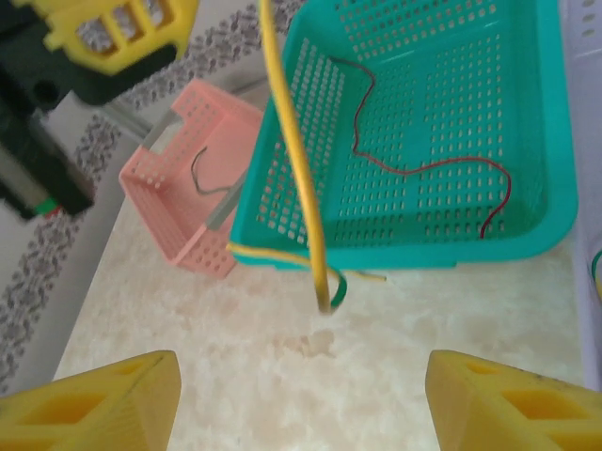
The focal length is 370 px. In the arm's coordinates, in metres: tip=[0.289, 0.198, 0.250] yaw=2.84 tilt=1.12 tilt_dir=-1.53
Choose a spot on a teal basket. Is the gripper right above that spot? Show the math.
Teal basket: at (395, 249)
Going straight down, the gripper lands at: (493, 427)
Offset right in the picture ≈ -0.014 m
Offset up in the picture ≈ 0.099 m
Picture right, in the arm's axes = (cos(yaw), sin(yaw)) = (cos(2.84), sin(2.84)) = (-0.955, 0.297)
Picture up, in the arm's axes = (-sin(yaw), cos(yaw)) = (-0.297, -0.955)
Move = offset right × picture right + offset up × picture up = -0.014 × (-0.955, 0.297) + 0.099 × (-0.297, -0.955) = (-0.016, -0.099) m
Goal = tip + move = (0.289, 0.198) + (-0.016, -0.099) = (0.273, 0.099) m
Distance to move = √((-0.016)² + (-0.099)²) = 0.100 m
Lined up (within 0.02 m)? 0.100 ≥ 0.02, so no
